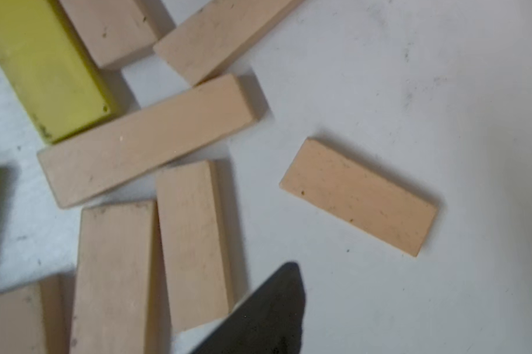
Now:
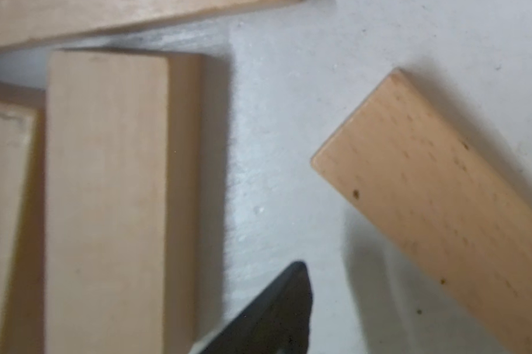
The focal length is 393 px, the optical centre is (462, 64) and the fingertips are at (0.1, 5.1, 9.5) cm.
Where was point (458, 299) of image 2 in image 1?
[360, 226]
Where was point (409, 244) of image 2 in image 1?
[331, 208]
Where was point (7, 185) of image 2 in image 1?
[144, 236]
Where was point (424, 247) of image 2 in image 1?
[339, 207]
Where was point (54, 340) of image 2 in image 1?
[173, 305]
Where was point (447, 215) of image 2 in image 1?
[346, 190]
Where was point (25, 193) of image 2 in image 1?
[152, 238]
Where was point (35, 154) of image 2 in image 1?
[154, 219]
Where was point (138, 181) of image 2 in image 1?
[202, 217]
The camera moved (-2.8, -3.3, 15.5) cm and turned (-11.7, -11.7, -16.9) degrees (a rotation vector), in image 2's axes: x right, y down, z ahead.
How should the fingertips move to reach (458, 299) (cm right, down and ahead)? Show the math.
Same point in image 1: (360, 226)
Lens distortion: small
With the camera's turn undone = (360, 226) rotated by (11.7, 11.7, 16.9) degrees = (417, 113)
Disparity in y = 113 − 299 = -186 px
Pixels from centre = 113 − 64 = 49 px
Depth = (focal length × move down − pixels from centre × move ahead) / disparity = (393 × (-3.3) − 49 × 15.5) / (-186) = (-1296.9 − 759.5) / (-186) = -2056.4 / (-186) = 11.1 cm
Right of the camera ≈ -0.1 cm
Down from the camera ≈ 6.2 cm
From the fingertips = (right, down, depth) − fingertips = (-0.1, 6.2, 11.1) − (0.1, 5.1, 9.5) = (-0.2, 1.1, 1.6) cm
If I closed now, would that point be between the fingertips? maybe
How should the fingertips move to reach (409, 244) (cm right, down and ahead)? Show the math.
Same point in image 1: (331, 208)
Lens distortion: small
With the camera's turn undone = (331, 208) rotated by (11.7, 11.7, 16.9) degrees = (397, 90)
Disparity in y = 90 − 244 = -154 px
Pixels from centre = 90 − 64 = 26 px
Depth = (focal length × move down − pixels from centre × move ahead) / disparity = (393 × (-3.3) − 26 × 15.5) / (-154) = (-1296.9 − 403) / (-154) = -1699.9 / (-154) = 11.0 cm
Right of the camera ≈ -1.5 cm
Down from the camera ≈ 4.7 cm
From the fingertips = (right, down, depth) − fingertips = (-1.5, 4.7, 11.0) − (0.1, 5.1, 9.5) = (-1.6, -0.4, 1.5) cm
If I closed now, would that point be between the fingertips? maybe
